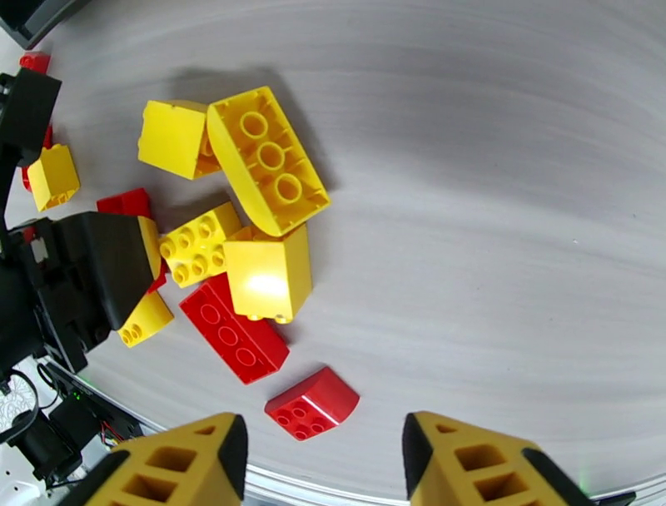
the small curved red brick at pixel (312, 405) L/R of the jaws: left
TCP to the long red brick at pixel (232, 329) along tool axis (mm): 91
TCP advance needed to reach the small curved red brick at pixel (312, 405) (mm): 77
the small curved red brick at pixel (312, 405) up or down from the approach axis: down
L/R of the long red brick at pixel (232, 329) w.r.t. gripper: left
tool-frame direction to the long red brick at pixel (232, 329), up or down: down
